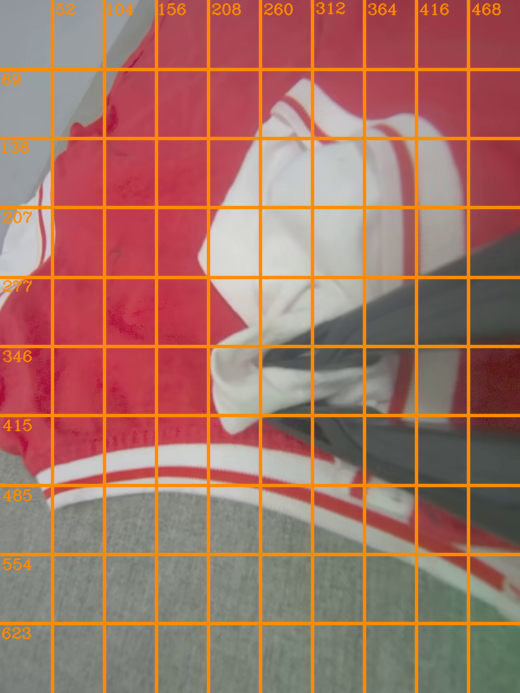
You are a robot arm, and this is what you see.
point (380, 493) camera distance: 8.6 centimeters
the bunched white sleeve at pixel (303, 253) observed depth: 11.1 centimeters
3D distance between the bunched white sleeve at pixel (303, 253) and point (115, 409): 8.4 centimeters
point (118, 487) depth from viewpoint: 11.6 centimeters
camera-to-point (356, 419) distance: 7.5 centimeters
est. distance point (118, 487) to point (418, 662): 9.7 centimeters
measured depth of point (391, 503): 8.4 centimeters
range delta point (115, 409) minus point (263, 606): 3.8 centimeters
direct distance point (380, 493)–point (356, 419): 2.5 centimeters
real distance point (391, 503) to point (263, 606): 4.2 centimeters
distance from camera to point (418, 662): 7.1 centimeters
